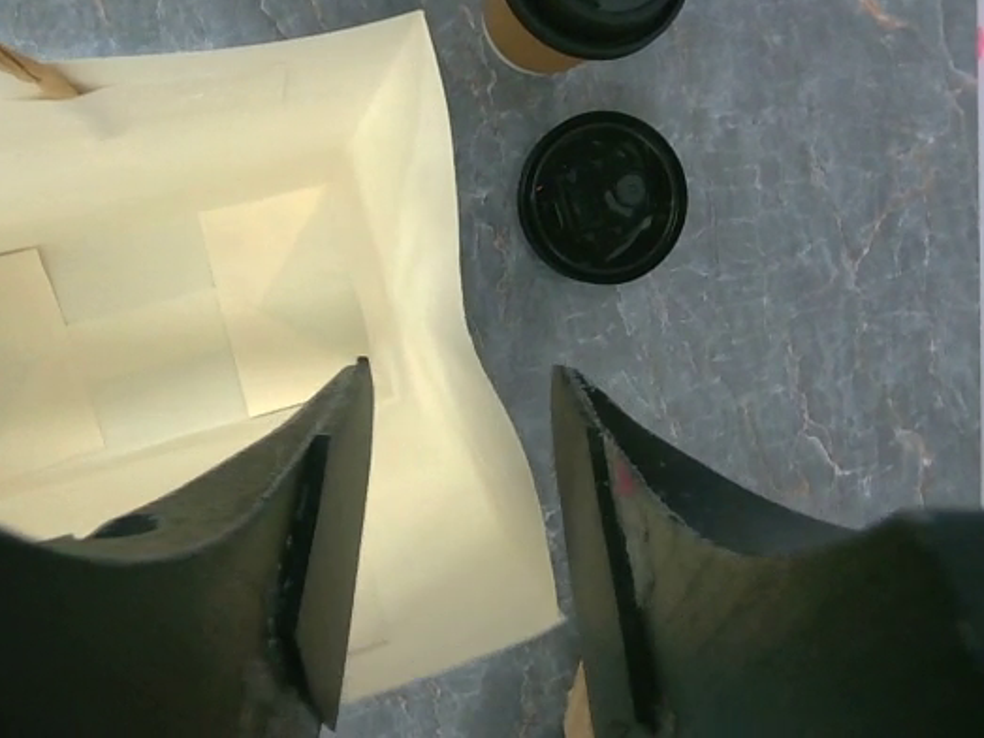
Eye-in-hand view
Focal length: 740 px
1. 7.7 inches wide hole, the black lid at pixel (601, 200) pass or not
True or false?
True.
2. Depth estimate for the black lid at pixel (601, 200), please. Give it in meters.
0.399 meters.
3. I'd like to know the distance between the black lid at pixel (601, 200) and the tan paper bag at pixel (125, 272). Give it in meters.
0.248 meters.
